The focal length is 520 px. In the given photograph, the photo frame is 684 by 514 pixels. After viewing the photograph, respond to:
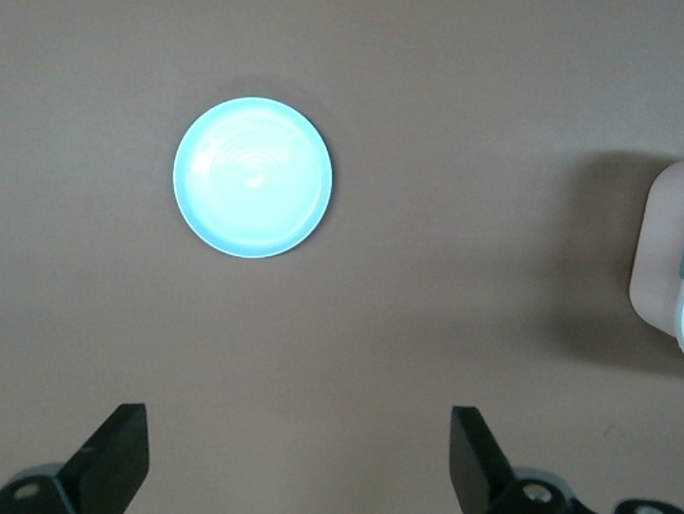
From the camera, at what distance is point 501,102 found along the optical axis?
0.598m

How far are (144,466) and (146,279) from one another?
509mm

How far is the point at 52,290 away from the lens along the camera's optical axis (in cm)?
62.9

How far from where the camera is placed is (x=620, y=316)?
628 millimetres

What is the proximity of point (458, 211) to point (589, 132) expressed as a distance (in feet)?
0.581

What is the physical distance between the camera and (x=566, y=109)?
59.9 cm

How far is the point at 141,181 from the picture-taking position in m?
0.612

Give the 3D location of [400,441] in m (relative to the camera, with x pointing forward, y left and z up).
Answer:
(0.649, -0.073, -0.230)

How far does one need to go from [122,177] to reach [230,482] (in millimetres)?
405

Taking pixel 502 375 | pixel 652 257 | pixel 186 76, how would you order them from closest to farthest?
pixel 652 257, pixel 186 76, pixel 502 375

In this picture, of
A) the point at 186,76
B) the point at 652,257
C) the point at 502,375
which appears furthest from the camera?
the point at 502,375

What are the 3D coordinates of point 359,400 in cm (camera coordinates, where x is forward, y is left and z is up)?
(64.3, -2.1, -17.7)

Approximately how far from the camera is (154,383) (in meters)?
0.642

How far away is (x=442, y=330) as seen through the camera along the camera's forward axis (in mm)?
631

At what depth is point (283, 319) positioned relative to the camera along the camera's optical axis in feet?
2.070

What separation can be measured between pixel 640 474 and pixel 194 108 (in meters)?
0.709

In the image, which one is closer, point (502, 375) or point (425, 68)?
point (425, 68)

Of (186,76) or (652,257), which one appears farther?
(186,76)

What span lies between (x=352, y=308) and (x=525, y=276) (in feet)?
0.692

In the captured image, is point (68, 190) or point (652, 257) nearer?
point (652, 257)

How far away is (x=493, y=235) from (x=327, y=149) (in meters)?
0.223

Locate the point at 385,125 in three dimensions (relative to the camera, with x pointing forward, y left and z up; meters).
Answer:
(0.602, -0.051, 0.155)

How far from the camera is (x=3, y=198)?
61.5cm
